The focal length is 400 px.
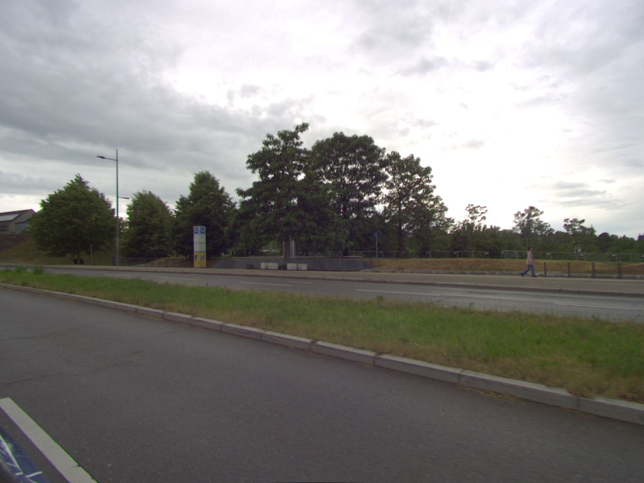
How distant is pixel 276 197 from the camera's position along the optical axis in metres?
30.1

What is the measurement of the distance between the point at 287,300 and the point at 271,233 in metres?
20.5

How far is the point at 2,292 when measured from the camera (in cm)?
1437

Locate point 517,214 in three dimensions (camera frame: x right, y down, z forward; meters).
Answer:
(26.99, -3.64, 55.47)

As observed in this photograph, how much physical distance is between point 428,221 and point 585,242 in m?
49.0

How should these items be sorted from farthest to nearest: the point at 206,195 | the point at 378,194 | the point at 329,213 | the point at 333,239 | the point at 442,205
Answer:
1. the point at 442,205
2. the point at 378,194
3. the point at 206,195
4. the point at 329,213
5. the point at 333,239

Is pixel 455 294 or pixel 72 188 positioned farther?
pixel 72 188

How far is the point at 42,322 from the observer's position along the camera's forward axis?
8219mm

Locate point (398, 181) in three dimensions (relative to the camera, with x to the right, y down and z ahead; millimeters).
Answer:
(9243, -7048, 48269)

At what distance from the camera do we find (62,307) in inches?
407

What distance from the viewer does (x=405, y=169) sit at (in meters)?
44.1

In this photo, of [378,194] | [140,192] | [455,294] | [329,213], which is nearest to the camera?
[455,294]

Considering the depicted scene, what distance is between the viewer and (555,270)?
26.1 meters

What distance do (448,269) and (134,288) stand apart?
20.0 m

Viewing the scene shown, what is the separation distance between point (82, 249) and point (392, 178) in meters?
35.1

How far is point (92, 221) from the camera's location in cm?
4137

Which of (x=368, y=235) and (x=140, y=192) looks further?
(x=140, y=192)

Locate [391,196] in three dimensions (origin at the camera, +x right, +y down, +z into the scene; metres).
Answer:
(8.32, -5.25, 48.19)

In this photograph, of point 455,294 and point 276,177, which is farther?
point 276,177

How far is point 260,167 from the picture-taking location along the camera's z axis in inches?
1255

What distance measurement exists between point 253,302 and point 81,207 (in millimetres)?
40023

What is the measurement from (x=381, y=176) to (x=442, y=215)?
51.7 feet

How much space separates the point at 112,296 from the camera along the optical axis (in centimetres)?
1094
